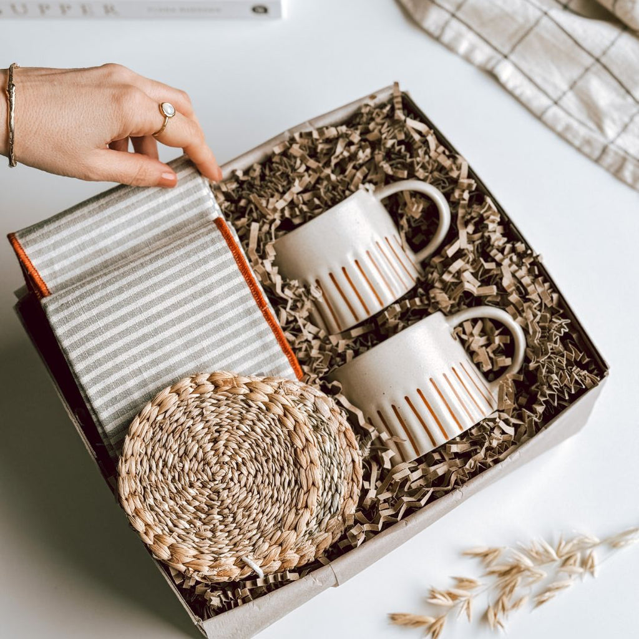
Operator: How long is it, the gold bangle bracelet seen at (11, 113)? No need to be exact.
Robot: 6 centimeters
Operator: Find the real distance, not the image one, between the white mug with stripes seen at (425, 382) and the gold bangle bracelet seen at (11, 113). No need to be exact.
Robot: 28 centimeters
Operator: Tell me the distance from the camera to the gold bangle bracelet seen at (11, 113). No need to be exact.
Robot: 58 centimeters
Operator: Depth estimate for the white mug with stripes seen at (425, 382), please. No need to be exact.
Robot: 61 centimeters
